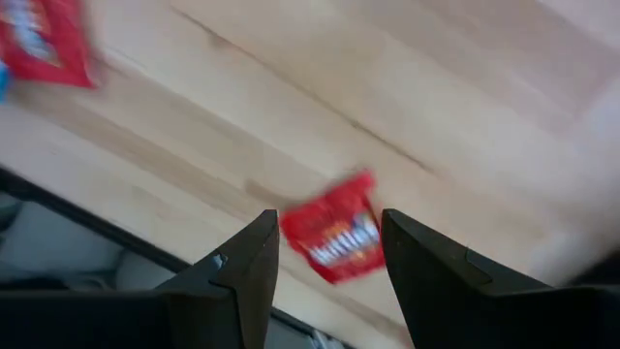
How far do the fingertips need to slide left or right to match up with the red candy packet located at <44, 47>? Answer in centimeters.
left 18.0 centimeters

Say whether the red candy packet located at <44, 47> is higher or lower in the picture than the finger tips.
higher

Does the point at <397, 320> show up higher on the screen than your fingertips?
no

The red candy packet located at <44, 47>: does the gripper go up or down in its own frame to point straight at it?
up

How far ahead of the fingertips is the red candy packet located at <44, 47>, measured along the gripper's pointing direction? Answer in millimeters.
120 millimeters

